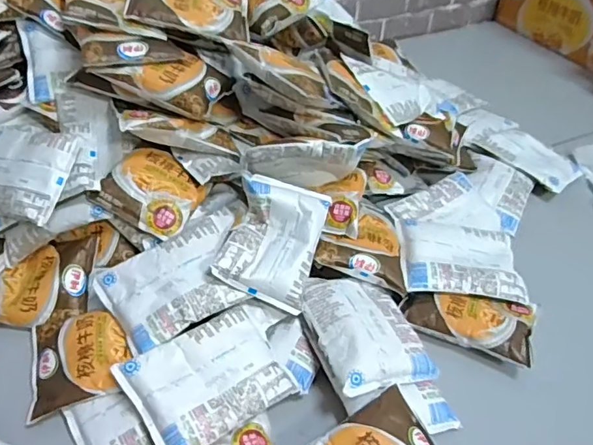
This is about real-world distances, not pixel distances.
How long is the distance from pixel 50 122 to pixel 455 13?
844 millimetres

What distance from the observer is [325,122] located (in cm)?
51.6

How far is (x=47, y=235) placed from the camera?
1.656 feet

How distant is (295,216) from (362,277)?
0.087 metres

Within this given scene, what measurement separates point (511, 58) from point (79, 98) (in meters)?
0.915

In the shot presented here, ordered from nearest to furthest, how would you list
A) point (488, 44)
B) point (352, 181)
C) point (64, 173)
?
point (64, 173), point (352, 181), point (488, 44)

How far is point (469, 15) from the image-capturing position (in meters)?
1.109

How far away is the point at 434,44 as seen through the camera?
122.2cm

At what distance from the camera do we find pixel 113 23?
0.516 m

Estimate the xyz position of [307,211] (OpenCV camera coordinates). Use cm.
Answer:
(1.0, -1.0, 48.7)

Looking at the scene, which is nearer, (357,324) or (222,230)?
(357,324)

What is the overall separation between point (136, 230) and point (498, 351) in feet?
1.193

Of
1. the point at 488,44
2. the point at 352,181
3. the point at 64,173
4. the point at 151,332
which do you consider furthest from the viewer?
the point at 488,44

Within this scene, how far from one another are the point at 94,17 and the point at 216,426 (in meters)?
0.399

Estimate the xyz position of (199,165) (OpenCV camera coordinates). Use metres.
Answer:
(-0.102, -0.060, 0.539)

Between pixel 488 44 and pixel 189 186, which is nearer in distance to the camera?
pixel 189 186

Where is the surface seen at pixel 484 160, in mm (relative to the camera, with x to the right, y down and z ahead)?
(249, -81, 698)

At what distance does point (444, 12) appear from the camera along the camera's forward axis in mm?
1063

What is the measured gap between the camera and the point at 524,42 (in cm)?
109.1

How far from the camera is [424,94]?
60.0 cm

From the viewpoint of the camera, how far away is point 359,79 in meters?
0.559

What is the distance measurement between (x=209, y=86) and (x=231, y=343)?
0.860 feet
